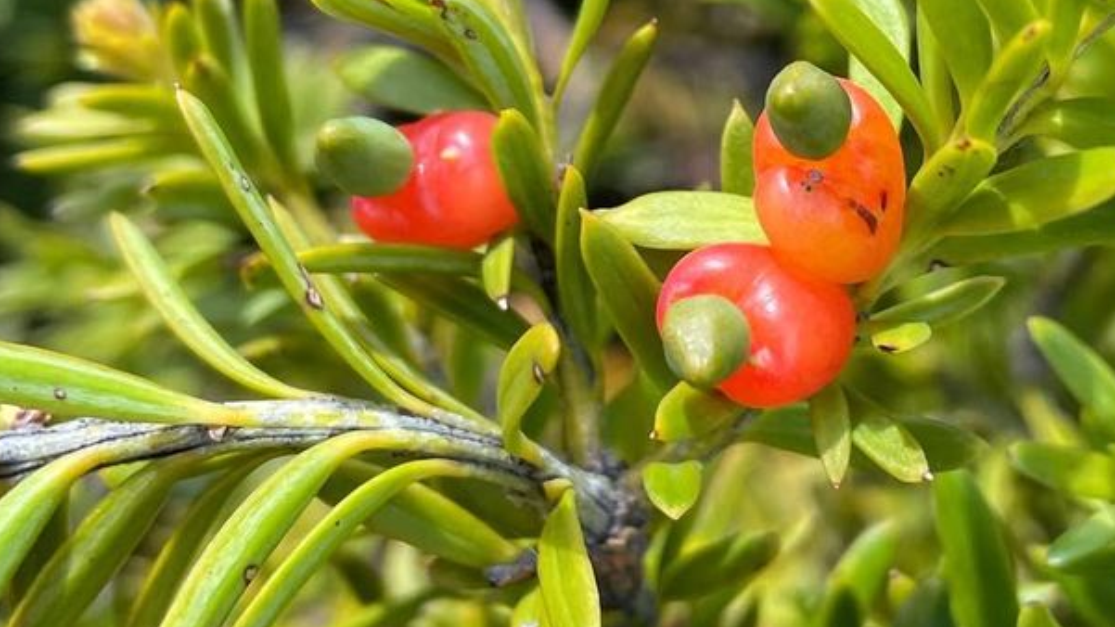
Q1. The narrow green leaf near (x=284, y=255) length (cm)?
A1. Roughly 1.7 cm.

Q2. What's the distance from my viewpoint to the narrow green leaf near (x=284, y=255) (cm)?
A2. I'd estimate 9.8 cm.

